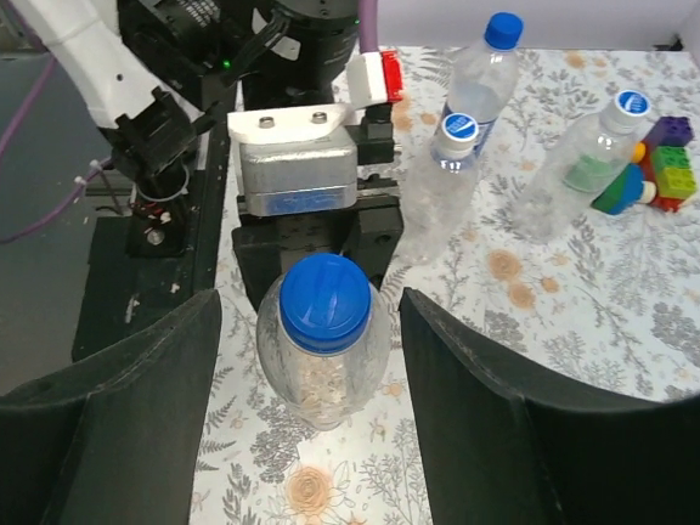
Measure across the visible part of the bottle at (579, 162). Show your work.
Physical span ≈ 6.3 cm
Opposite edges: (559, 143), (606, 187)
Span in pixels = sqrt((606 - 559)^2 + (187 - 143)^2) = 64 px
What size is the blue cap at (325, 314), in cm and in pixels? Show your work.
Physical span ≈ 3.2 cm
Opposite edges: (325, 254), (325, 353)
Span in pixels = 353 - 254 = 99 px
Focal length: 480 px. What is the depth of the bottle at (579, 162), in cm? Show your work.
Depth = focal length * physical span / span in pixels = 480 * 6.3 / 64 = 47.2 cm
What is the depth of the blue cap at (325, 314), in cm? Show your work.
Depth = focal length * physical span / span in pixels = 480 * 3.2 / 99 = 15.5 cm
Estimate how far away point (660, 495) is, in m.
0.044
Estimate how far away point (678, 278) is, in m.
0.554
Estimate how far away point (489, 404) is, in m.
0.077
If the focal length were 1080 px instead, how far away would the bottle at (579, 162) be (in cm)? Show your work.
Depth = focal length * physical span / span in pixels = 1080 * 6.3 / 64 = 106.3 cm
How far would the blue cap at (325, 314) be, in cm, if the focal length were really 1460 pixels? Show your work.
Depth = focal length * physical span / span in pixels = 1460 * 3.2 / 99 = 47.2 cm
